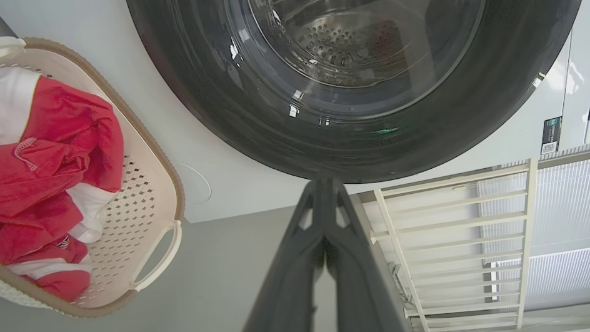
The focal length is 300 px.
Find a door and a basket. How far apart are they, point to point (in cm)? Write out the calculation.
Door: pixel (183, 72), depth ≈ 38.2 cm
Basket: pixel (165, 209), depth ≈ 43.6 cm
Offset across the image ≈ 19.4 cm
Depth offset = 43.6 - 38.2 = 5.4 cm
Distance = √(offset across the image² + depth offset²) = √(19.4² + 5.4²) = 20.1 cm
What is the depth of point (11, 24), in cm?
39.3
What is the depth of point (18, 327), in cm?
32.5
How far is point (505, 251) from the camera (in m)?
1.96
